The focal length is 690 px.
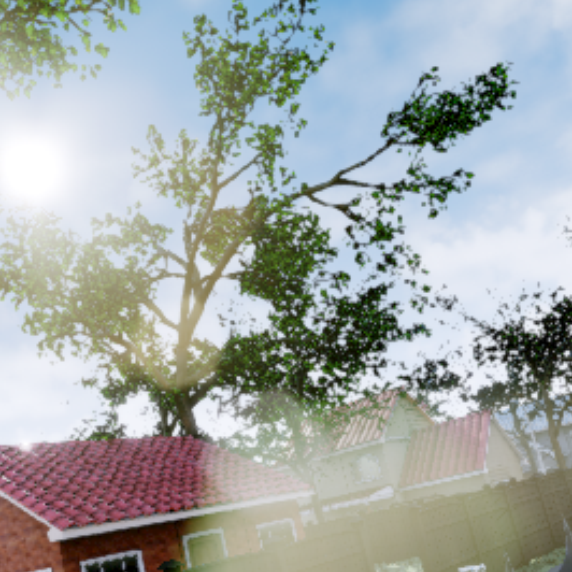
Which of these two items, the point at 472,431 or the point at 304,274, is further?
the point at 472,431

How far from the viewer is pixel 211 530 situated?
19948mm

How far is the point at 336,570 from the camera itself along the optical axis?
45.4 ft

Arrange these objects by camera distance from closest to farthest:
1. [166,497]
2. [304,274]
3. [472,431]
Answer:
[166,497], [304,274], [472,431]

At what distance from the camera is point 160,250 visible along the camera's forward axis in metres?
42.5

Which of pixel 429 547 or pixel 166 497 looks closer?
pixel 429 547

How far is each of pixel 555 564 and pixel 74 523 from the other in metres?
14.3

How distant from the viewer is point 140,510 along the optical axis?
58.3 feet

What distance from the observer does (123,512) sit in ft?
56.2

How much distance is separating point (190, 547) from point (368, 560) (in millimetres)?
6584

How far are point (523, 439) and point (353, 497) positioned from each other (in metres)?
31.5

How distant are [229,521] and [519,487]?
980 cm

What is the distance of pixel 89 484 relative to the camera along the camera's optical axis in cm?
1866

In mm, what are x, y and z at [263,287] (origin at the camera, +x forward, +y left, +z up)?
(35854, 1351, -316)

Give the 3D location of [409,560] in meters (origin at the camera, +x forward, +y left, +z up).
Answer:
(28.64, -5.19, -11.84)

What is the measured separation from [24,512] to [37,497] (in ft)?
1.67

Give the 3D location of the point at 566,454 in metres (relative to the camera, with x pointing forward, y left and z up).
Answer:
(69.43, -27.31, -17.22)

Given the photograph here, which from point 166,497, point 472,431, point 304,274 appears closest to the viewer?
point 166,497

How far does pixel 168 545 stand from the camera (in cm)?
1847

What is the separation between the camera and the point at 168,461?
2307 cm

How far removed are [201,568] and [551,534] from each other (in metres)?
16.9

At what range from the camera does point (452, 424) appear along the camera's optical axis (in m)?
42.5

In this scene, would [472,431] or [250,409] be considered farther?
[472,431]
